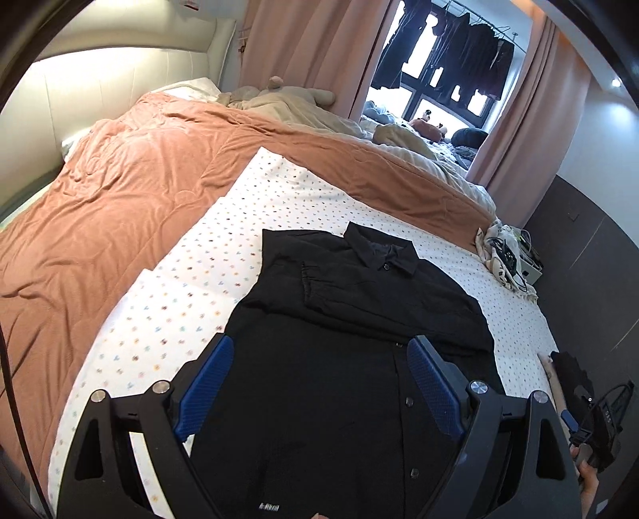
pixel (289, 69) vs the rust-orange quilt @ (120, 191) closest:
rust-orange quilt @ (120, 191)
the black button-front collared shirt @ (352, 339) range from camera (mm):
350
the rust-orange quilt @ (120, 191) / the black button-front collared shirt @ (352, 339) distance (mm):
588
pixel (260, 475) depth estimate (mm):
171
pixel (465, 86) distance from lens (mm):
1305
pixel (363, 73) depth value (mm):
1055
pixel (340, 136) z distance from camera (mm):
768
